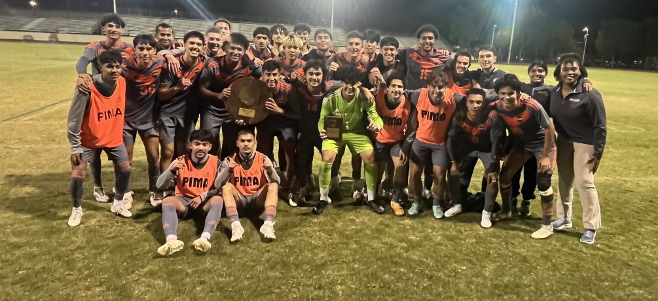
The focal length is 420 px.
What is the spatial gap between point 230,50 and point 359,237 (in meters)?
2.64

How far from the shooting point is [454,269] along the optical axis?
12.3ft

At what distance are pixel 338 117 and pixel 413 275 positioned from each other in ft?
6.62

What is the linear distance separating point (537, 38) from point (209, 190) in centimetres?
6337

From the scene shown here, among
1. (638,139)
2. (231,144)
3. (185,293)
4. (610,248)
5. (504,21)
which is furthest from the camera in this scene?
(504,21)

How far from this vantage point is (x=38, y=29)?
1946 inches

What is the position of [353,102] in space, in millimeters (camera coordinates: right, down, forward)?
(286, -568, 4965)

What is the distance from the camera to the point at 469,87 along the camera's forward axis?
5164 millimetres

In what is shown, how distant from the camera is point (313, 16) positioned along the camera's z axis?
62219 millimetres

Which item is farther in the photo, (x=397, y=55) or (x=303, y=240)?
(x=397, y=55)

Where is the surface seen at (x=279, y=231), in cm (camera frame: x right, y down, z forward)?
(-52, 86, 448)

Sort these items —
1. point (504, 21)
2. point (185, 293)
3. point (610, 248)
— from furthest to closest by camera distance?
point (504, 21), point (610, 248), point (185, 293)

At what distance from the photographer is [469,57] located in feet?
17.2

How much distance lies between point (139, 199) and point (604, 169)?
7.32 metres

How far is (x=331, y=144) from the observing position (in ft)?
16.5

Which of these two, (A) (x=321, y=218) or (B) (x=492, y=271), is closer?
(B) (x=492, y=271)

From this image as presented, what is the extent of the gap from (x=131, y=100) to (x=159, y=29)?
4.31ft

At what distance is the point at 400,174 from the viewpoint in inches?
198

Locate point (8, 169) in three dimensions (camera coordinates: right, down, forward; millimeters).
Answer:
(-4806, 290, 6309)

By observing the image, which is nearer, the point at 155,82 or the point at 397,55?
the point at 155,82

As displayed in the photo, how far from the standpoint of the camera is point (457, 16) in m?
61.7

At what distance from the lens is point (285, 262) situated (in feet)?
12.5

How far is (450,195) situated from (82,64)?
14.9 feet
